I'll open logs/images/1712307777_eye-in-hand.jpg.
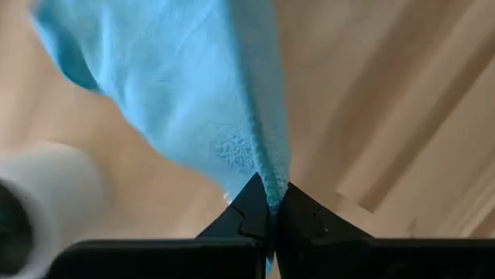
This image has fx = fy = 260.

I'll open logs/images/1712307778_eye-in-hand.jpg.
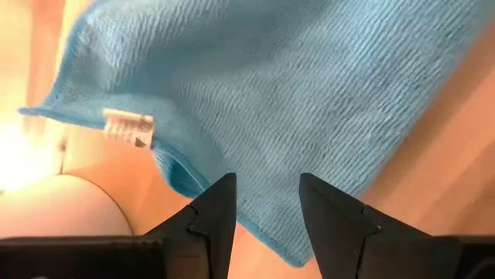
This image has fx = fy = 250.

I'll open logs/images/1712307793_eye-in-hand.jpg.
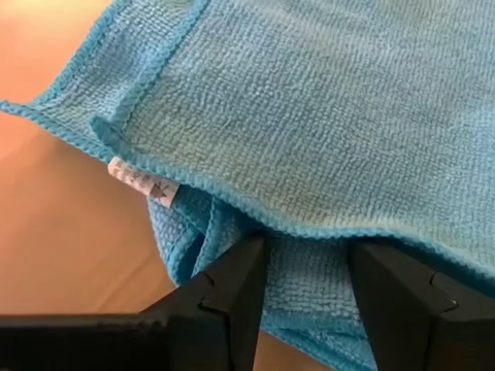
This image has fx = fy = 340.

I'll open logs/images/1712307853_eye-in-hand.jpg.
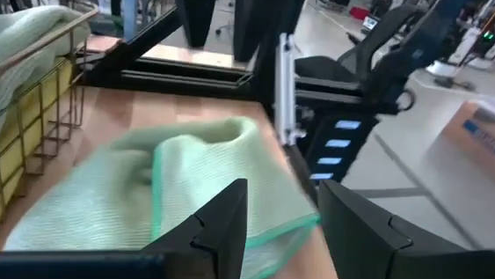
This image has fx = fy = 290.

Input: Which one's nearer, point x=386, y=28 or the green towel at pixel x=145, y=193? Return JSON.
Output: {"value": "green towel at pixel x=145, y=193"}
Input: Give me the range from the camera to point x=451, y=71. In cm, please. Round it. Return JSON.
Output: {"value_cm": 430}
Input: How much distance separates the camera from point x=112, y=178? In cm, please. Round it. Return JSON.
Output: {"value_cm": 19}
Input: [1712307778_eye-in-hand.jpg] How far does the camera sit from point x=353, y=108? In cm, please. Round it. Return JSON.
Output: {"value_cm": 11}
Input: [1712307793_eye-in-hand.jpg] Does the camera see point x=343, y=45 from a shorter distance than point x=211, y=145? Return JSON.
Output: {"value": false}
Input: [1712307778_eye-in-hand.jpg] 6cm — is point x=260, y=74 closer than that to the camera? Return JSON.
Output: {"value": false}
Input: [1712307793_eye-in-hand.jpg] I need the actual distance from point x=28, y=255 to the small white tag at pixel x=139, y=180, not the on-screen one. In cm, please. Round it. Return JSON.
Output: {"value_cm": 4}
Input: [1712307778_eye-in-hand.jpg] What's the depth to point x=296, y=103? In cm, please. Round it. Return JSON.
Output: {"value_cm": 12}
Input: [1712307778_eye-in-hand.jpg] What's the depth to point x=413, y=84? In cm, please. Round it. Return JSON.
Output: {"value_cm": 10}
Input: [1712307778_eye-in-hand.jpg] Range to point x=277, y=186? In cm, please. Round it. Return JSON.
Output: {"value_cm": 13}
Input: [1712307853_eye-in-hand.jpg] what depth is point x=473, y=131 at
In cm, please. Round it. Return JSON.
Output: {"value_cm": 237}
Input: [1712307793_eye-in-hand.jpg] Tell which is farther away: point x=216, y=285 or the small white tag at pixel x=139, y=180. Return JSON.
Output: {"value": "small white tag at pixel x=139, y=180"}
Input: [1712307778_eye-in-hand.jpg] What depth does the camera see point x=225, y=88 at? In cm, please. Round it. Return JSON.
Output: {"value_cm": 13}
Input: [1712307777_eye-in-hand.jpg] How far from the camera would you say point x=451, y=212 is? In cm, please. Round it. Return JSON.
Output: {"value_cm": 24}
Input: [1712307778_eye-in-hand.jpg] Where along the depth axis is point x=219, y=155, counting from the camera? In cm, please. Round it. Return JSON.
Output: {"value_cm": 14}
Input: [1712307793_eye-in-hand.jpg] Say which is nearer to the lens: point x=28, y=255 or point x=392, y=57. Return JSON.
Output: {"value": "point x=28, y=255"}
